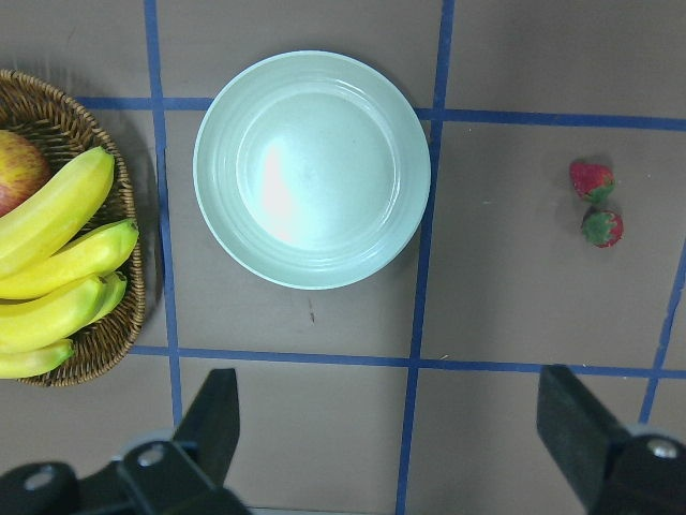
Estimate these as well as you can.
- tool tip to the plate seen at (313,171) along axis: 11.4 inches
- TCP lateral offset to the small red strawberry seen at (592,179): right by 7.1 inches
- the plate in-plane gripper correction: left by 2.0 inches / up by 2.1 inches
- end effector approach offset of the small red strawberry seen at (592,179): 10.7 inches
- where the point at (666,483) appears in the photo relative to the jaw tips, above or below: below
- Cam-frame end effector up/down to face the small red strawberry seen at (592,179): up
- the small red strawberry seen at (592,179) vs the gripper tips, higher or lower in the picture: higher
